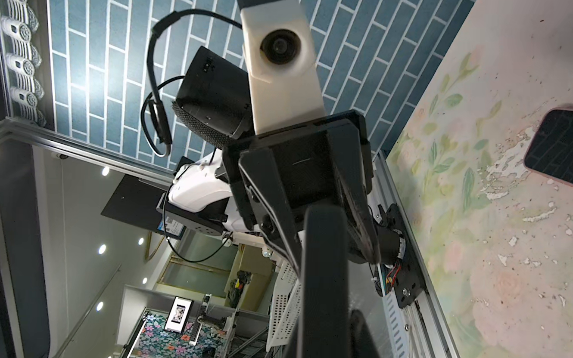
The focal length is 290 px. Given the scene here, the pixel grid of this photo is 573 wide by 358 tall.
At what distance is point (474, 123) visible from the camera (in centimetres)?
43.8

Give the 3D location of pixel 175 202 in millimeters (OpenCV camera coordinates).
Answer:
(-156, 30, 449)

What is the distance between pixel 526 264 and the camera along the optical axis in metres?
0.298

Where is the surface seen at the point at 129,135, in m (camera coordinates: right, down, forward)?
(-0.407, -0.110, 0.833)

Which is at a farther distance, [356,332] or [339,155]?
[339,155]

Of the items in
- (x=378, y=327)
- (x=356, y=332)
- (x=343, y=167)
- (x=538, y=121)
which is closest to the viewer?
(x=356, y=332)

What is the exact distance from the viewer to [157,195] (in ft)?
3.203

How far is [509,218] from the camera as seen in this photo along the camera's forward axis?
1.094 ft

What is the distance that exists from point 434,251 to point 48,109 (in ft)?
3.105

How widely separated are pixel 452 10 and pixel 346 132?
62.7 cm

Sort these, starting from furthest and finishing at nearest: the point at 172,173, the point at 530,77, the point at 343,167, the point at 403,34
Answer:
the point at 172,173 → the point at 403,34 → the point at 530,77 → the point at 343,167

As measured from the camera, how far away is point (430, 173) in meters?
0.525

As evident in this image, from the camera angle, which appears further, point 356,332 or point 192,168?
point 192,168

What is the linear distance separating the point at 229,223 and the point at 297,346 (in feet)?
1.431

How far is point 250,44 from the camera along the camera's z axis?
5.11 inches

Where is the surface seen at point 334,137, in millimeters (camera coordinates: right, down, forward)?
(28, -22, 163)

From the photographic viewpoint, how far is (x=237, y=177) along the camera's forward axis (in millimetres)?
168

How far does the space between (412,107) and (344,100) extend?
181mm

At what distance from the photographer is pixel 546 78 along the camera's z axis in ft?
1.072

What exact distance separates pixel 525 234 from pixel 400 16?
1.630 feet

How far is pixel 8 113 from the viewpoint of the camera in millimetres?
830

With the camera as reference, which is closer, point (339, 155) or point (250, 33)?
point (250, 33)

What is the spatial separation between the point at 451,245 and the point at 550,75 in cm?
25.4
